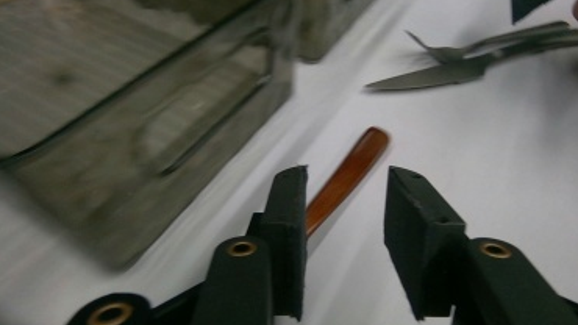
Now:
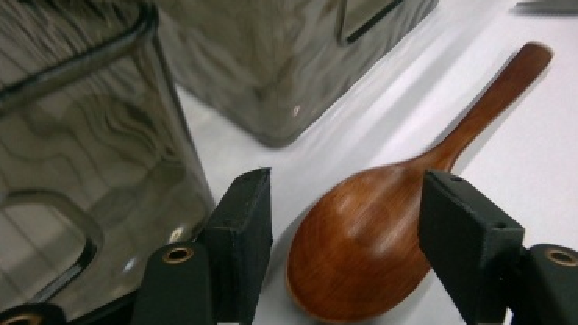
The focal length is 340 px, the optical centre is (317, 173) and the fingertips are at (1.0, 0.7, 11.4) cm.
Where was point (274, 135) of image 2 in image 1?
[115, 260]
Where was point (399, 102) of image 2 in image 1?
[246, 203]
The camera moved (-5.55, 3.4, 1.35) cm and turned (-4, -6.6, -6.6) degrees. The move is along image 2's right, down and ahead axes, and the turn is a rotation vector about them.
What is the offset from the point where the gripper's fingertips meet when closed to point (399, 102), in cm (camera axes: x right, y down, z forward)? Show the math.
Match in image 1: (246, 203)
Lens distortion: small
Without the rotation = (246, 203) rotated by (4, 6.6, 6.6) degrees = (285, 173)
Parallax in x = 285 - 399 = -114 px
Pixels from centre = 285 - 317 = -32 px
Depth = (focal length * move right - pixels from centre * move ahead) / parallax = (340 * (-5.55) - (-32) * 1.35) / (-114) = (-1887 - (-43.2)) / (-114) = -1843.8 / (-114) = 16.2 cm
Right of the camera = (x - centre x) * depth / focal length = (399 - 317) * 16.2 / 340 = 3.9 cm
Down from the camera = (y - centre y) * depth / focal length = (102 - 173) * 16.2 / 340 = -3.4 cm
Offset = (right, down, depth) - fingertips = (3.9, -3.4, 16.2) - (1.0, 0.7, 11.4) = (2.9, -4.1, 4.8) cm
Would the fingertips close on that exact spot? no
